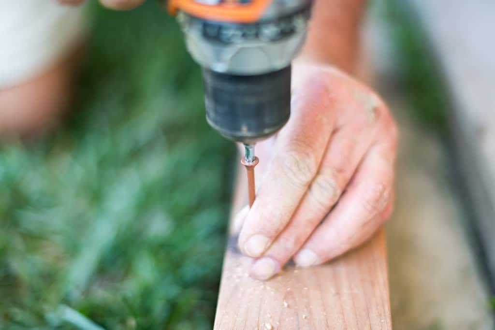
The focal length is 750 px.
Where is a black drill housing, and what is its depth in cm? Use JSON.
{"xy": [247, 103], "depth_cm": 37.9}
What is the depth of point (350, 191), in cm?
48.2
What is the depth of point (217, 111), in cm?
38.7
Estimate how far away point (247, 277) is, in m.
0.47
